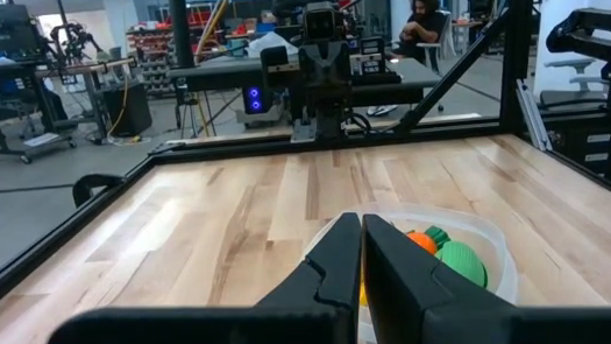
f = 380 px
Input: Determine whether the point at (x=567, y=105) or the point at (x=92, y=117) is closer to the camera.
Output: the point at (x=567, y=105)
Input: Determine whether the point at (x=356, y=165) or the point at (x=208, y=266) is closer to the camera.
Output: the point at (x=208, y=266)
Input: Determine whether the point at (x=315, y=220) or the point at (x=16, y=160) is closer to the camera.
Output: the point at (x=315, y=220)
